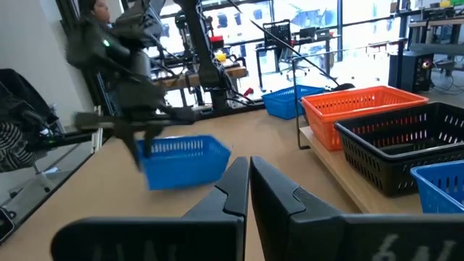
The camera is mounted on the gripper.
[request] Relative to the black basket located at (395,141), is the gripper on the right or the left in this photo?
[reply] left
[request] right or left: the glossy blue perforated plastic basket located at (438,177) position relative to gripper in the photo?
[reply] right
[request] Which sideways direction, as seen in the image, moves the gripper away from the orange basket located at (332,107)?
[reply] left
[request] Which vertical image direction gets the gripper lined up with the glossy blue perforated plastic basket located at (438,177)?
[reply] down
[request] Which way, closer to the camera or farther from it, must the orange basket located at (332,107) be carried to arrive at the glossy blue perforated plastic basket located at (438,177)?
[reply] closer
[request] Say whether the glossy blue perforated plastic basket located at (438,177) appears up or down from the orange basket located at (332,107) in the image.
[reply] down
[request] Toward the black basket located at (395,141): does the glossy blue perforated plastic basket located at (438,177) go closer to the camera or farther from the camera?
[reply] farther
